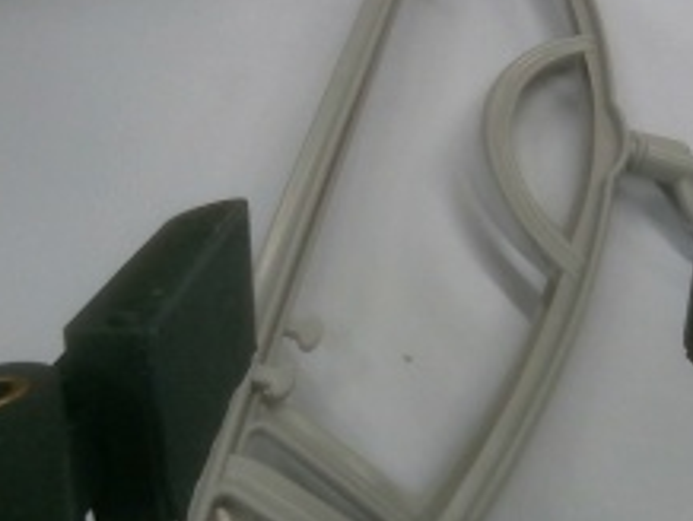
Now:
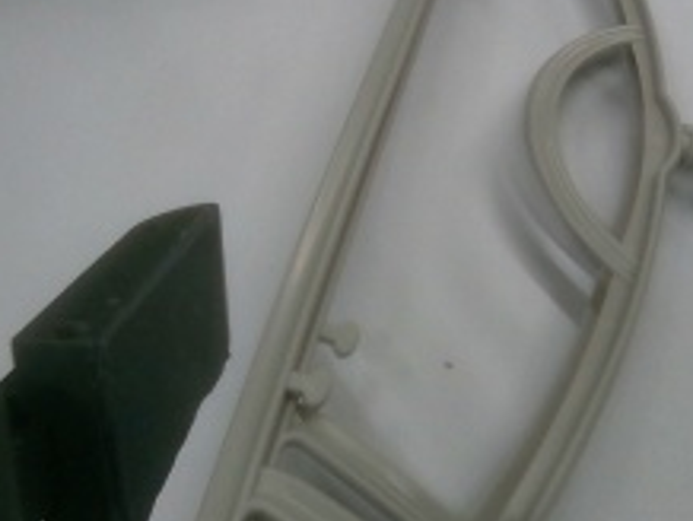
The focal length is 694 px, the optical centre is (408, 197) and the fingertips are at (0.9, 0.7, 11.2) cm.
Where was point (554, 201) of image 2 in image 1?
[509, 203]
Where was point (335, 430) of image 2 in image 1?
[299, 419]
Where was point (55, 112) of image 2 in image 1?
[23, 114]
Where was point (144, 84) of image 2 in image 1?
[112, 86]
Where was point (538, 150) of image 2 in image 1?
[495, 154]
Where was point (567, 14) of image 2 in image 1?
[524, 23]
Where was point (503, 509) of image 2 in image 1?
[456, 492]
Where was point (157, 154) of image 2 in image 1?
[125, 156]
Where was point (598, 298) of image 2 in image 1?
[548, 295]
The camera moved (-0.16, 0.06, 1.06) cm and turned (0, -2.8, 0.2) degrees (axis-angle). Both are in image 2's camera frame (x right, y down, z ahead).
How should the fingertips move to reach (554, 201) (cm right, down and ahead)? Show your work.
In image 1: (509, 203)
Lens distortion: small, but the parallax is too slight for a reliable depth
Depth ≈ 22.7 cm
Right of the camera = (x − centre x) × depth / focal length = (554 − 408) × 22.7 / 694 = 4.8 cm
Down from the camera = (y − centre y) × depth / focal length = (201 − 197) × 22.7 / 694 = 0.1 cm
Offset = (right, down, depth) − fingertips = (4.8, 0.1, 22.7) − (0.9, 0.7, 11.2) = (3.9, -0.6, 11.5) cm
Would the fingertips close on that exact spot? no
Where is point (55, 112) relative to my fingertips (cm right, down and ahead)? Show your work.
In image 1: (23, 114)
Lens distortion: small, but the parallax is too slight for a reliable depth
Depth ≈ 26.1 cm
Right of the camera = (x − centre x) × depth / focal length = (55 − 408) × 26.1 / 694 = -13.3 cm
Down from the camera = (y − centre y) × depth / focal length = (112 − 197) × 26.1 / 694 = -3.2 cm
Offset = (right, down, depth) − fingertips = (-13.3, -3.2, 26.1) − (0.9, 0.7, 11.2) = (-14.2, -3.9, 14.9) cm
Would the fingertips close on that exact spot? no
